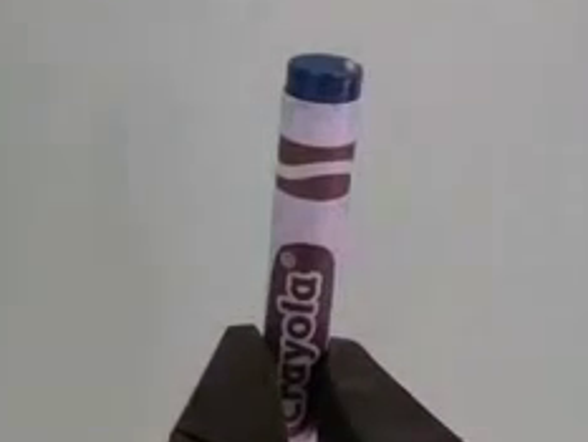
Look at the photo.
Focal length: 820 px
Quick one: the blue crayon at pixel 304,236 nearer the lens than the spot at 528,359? Yes
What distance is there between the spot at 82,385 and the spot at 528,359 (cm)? 10.9
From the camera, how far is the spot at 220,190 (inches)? 7.2
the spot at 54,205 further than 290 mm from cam No
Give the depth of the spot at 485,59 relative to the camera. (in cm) 19.1
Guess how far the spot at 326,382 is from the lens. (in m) 0.090
